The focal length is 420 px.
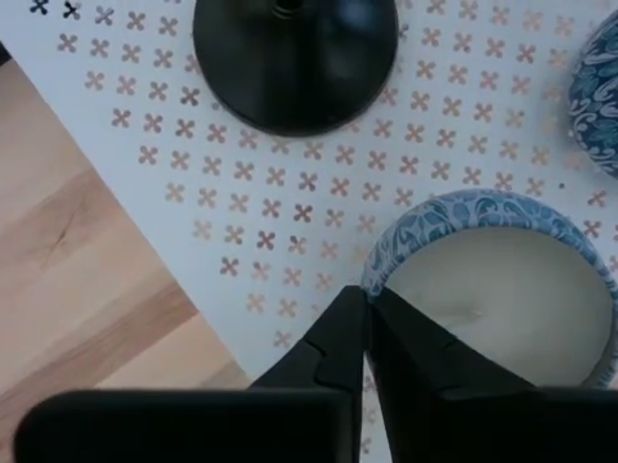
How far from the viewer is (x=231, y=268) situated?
16.0 centimetres

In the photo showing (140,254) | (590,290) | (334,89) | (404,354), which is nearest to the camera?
(404,354)

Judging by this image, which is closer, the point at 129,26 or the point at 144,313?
the point at 129,26

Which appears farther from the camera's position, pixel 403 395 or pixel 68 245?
pixel 68 245

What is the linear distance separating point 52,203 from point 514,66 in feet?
1.052

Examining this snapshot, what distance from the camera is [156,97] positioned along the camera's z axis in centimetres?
15.9

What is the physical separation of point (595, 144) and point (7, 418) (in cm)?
41.9

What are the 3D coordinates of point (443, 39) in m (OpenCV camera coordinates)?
(0.050, -0.072, 0.154)

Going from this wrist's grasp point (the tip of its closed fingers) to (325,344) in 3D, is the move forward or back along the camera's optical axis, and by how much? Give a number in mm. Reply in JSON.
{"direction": "back", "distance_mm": 37}

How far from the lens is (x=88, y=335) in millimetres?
324

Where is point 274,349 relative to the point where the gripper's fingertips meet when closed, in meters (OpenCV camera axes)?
(-0.029, 0.025, 0.052)

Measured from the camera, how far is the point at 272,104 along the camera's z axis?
15.0cm

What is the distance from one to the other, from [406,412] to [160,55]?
149mm

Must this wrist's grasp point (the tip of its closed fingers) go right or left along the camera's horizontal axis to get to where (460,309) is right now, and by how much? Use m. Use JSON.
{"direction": "right", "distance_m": 0.026}

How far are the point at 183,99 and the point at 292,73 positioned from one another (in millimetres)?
44

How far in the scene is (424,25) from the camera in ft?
0.504

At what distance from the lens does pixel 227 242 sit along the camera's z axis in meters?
0.160

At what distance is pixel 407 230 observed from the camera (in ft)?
0.326

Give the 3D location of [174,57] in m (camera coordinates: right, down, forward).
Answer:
(-0.050, -0.065, 0.158)

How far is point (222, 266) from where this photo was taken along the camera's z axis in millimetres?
160

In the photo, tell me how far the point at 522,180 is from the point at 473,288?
67 mm

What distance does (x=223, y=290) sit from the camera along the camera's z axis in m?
0.160

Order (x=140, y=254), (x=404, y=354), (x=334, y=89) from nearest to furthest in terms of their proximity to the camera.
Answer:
(x=404, y=354) < (x=334, y=89) < (x=140, y=254)

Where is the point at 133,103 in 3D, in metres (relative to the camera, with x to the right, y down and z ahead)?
(-0.065, -0.048, 0.159)

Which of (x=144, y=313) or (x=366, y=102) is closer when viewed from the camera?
(x=366, y=102)

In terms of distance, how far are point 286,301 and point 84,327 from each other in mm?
235

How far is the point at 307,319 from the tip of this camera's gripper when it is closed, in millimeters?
55
